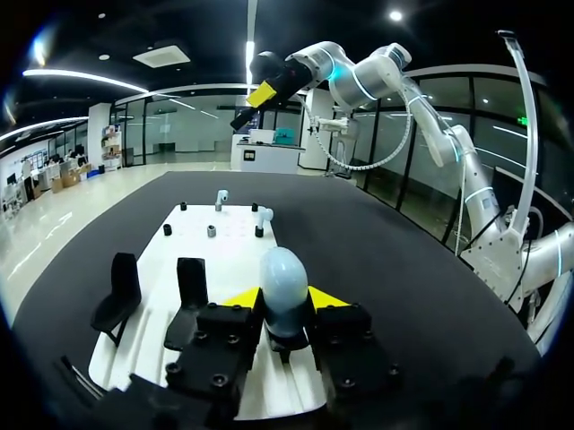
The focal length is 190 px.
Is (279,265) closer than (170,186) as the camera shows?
Yes

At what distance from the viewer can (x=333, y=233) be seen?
284 millimetres

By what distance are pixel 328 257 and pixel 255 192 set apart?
0.905 feet

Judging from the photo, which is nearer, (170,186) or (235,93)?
(170,186)

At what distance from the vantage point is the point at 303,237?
262mm

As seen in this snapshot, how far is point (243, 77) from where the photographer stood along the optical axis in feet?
11.469

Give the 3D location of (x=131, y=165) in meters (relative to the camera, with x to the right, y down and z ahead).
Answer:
(-4.818, -1.613, 4.073)

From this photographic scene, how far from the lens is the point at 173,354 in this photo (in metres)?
0.083

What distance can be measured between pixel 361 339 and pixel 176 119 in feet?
18.379

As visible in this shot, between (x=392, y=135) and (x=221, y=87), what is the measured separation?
4.025m

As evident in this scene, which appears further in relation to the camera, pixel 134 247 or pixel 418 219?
pixel 418 219

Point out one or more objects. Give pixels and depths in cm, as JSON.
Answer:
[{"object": "pale blue case", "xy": [283, 271], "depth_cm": 9.6}]

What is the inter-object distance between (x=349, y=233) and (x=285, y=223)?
0.103m

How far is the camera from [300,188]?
0.514m

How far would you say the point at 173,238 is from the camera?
0.695 ft

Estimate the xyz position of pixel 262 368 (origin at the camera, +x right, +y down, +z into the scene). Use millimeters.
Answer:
(-17, 95, 90)

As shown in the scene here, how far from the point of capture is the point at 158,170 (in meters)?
3.434

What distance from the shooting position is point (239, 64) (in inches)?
118.03
